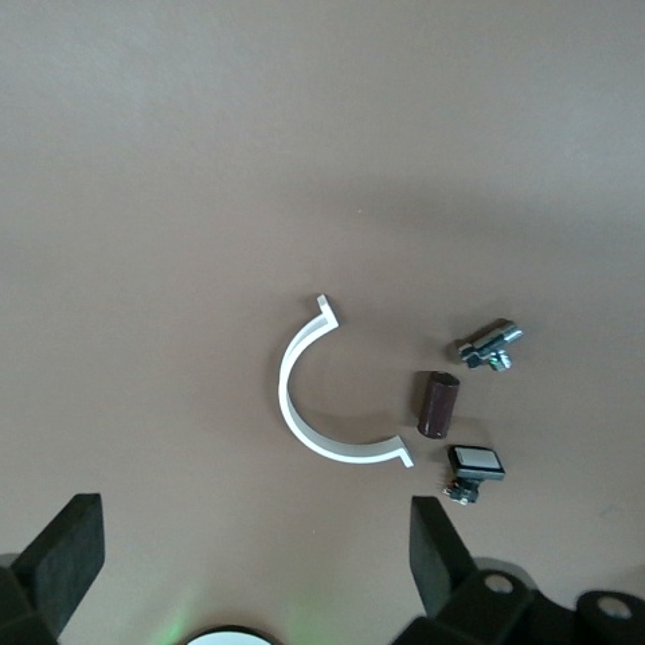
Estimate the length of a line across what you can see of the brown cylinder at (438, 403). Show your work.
Actual size: about 6.6 cm
Opposite edges: (430, 438), (446, 372)
Size in pixels = sqrt((446 - 430)^2 + (438 - 372)^2) = 68 px
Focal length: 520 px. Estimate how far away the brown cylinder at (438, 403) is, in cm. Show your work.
Distance = focal length * actual size / size in pixels = 520 * 6.6 / 68 = 50.5 cm
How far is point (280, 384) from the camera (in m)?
0.500
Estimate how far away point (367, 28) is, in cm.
40.7
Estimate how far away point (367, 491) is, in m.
0.566
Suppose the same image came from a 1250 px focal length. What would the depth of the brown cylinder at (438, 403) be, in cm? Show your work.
Distance = focal length * actual size / size in pixels = 1250 * 6.6 / 68 = 121.3 cm
